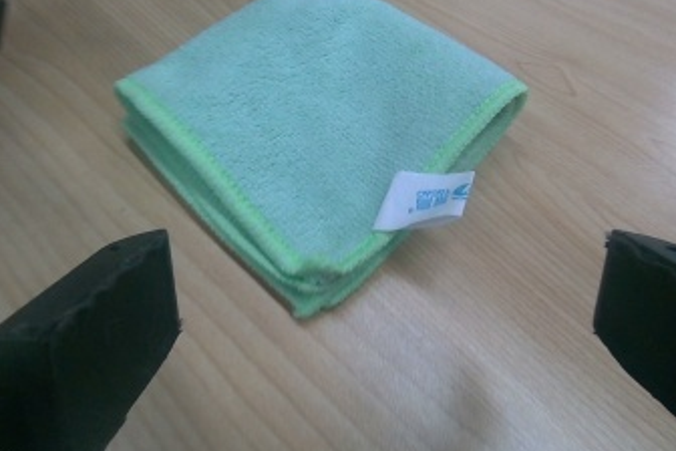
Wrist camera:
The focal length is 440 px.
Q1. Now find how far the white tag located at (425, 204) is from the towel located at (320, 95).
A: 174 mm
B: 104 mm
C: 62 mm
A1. C: 62 mm

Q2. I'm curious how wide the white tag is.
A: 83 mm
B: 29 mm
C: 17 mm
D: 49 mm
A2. C: 17 mm

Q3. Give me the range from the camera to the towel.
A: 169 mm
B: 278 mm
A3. A: 169 mm

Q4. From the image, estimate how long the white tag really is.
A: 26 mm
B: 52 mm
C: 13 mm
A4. A: 26 mm

